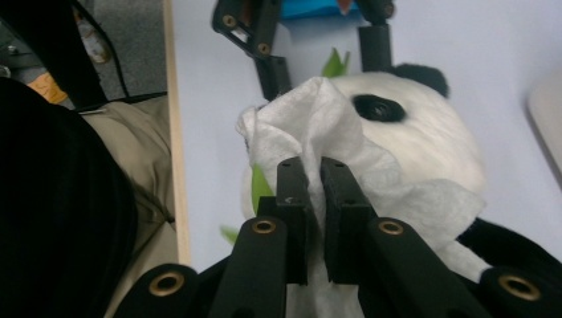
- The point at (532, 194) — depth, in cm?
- That's 24.3 centimeters.
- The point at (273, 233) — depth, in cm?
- That's 6.8 centimeters.
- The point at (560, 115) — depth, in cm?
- That's 23.9 centimeters.
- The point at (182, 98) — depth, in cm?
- That's 27.4 centimeters.
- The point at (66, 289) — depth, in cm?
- That's 25.9 centimeters.
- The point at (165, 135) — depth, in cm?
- That's 37.6 centimeters.
